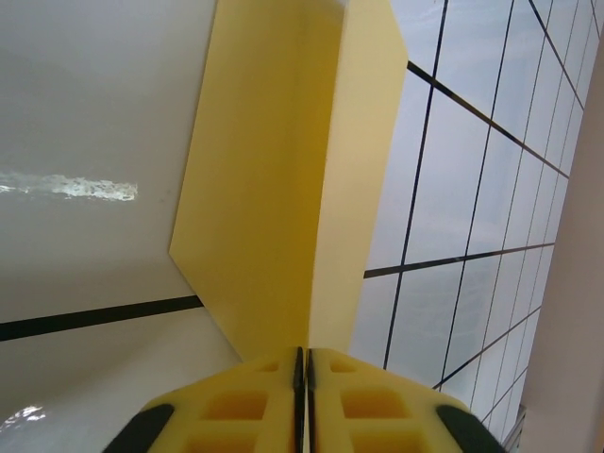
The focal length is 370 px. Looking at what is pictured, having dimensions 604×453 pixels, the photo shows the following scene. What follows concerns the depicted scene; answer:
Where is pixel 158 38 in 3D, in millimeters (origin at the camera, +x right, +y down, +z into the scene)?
(-34, -46, 90)

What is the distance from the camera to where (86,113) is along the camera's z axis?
8.2 cm

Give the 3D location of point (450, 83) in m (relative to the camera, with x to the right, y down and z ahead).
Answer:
(0.085, -0.082, 0.209)

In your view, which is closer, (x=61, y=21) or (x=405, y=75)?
(x=61, y=21)

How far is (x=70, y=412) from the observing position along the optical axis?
9.1 cm

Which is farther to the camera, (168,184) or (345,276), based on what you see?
(345,276)

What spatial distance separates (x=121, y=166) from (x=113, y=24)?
1.24 inches

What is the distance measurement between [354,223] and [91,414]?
114 millimetres

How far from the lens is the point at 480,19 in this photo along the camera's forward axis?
8.77 inches

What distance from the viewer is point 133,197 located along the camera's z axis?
0.093m

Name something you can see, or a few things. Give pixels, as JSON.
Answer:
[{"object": "sheet", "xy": [274, 189]}]

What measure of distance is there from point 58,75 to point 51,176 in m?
0.021

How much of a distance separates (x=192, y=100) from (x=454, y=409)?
0.092 m

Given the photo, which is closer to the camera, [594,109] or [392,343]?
[392,343]

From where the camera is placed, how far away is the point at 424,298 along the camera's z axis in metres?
0.236

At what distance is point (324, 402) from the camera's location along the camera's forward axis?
0.065 metres

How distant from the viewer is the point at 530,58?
30.9 centimetres

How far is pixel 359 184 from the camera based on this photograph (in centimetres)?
15.9
